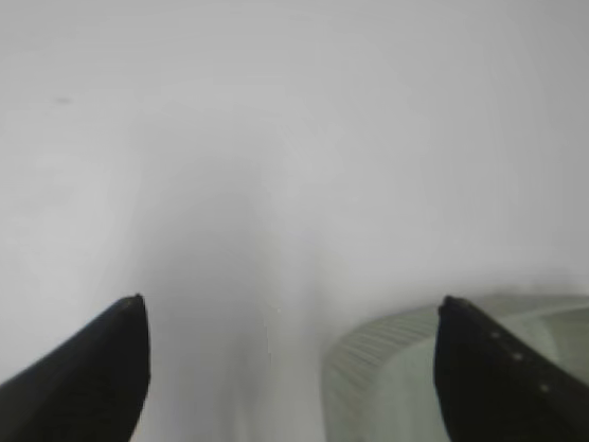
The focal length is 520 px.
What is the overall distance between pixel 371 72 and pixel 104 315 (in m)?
0.284

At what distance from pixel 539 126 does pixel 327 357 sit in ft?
0.747

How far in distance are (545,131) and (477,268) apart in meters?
0.116

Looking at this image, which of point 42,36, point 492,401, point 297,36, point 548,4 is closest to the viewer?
point 492,401

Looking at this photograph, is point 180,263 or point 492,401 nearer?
point 492,401

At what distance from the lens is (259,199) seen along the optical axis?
32.2 cm

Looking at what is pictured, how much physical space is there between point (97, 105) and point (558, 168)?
1.051 ft

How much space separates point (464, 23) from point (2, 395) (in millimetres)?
374

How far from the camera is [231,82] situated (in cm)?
31.8

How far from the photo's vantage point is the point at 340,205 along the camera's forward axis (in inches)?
13.29

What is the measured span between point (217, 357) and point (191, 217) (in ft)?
0.278

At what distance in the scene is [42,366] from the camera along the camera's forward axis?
0.087 metres

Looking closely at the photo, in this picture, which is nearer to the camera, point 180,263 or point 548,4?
point 180,263

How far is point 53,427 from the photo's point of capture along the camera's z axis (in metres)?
0.076

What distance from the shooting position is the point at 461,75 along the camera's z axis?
36.8 centimetres

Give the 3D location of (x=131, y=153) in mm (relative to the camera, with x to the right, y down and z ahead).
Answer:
(-95, -39, 300)

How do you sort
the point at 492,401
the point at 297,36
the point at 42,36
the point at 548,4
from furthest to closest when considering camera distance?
the point at 548,4 → the point at 297,36 → the point at 42,36 → the point at 492,401

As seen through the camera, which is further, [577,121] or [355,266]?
[577,121]

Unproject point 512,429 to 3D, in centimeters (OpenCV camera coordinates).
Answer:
(3.5, 3.4, 8.7)

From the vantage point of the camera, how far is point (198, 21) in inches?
12.34

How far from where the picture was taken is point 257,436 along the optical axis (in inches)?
12.54

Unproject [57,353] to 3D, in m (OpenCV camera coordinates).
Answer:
(-0.041, 0.023, 0.091)

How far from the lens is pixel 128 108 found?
11.80 inches
